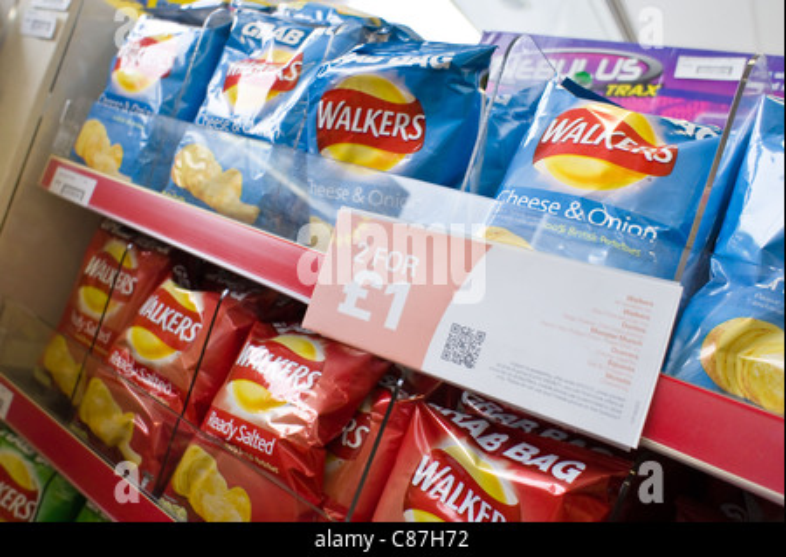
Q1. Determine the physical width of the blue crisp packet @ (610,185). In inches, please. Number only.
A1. 5.3

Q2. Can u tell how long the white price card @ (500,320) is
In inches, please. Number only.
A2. 7.7

